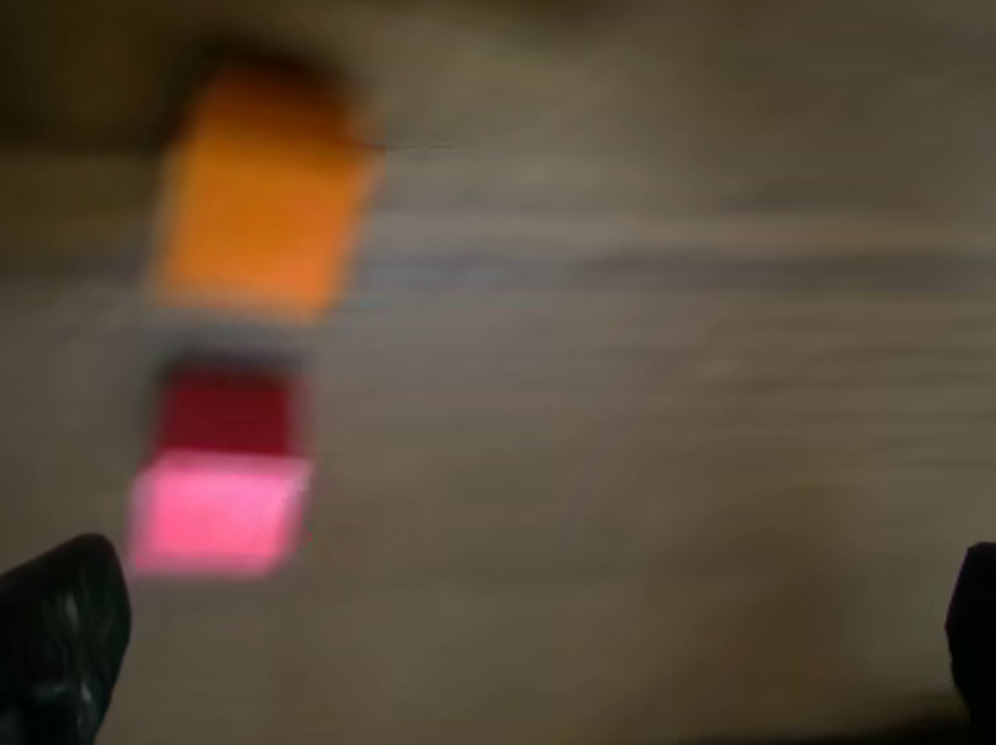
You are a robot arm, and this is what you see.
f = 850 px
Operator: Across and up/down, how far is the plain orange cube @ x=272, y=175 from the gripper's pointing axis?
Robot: Left 40 mm, up 35 mm
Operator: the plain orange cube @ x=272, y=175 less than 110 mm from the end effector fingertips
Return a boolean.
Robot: True
